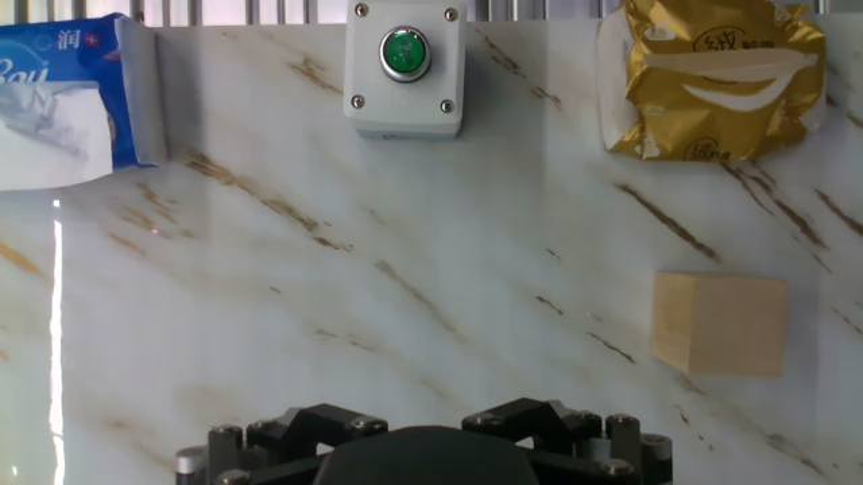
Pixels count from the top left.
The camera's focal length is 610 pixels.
### Once the photo is flipped top to bottom, which side of the frame holds the gold packet at (711,93), left or right?
right

### Coming at the green button at (402,47) from the same side as the gold packet at (711,93): is that the left or right in the camera image?
right

